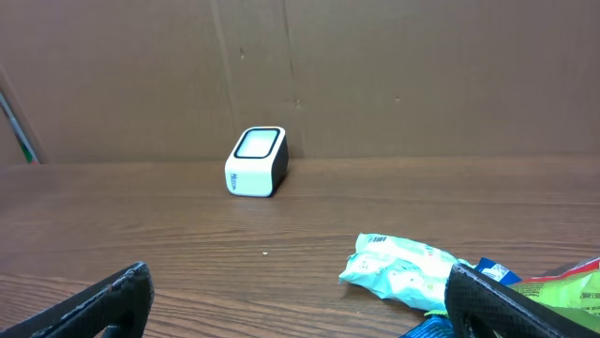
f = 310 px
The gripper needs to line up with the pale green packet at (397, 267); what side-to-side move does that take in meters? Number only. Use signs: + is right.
0.100
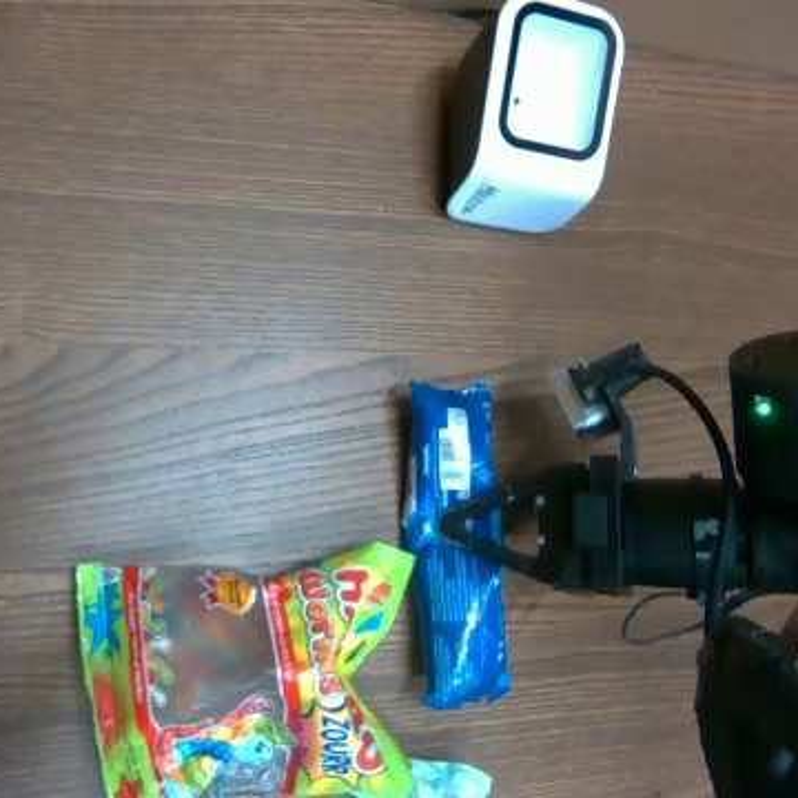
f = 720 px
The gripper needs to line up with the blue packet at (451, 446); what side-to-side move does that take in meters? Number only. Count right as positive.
0.083
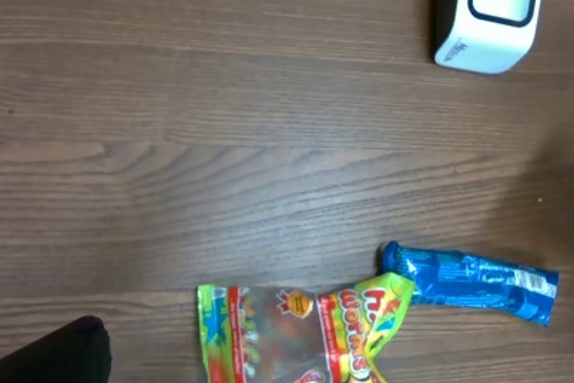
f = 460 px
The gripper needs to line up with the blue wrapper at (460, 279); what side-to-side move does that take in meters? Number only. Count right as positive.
0.104
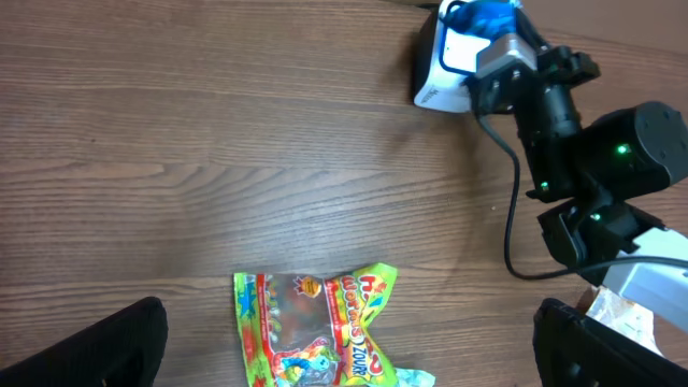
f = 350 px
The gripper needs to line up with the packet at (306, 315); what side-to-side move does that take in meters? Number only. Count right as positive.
-0.040
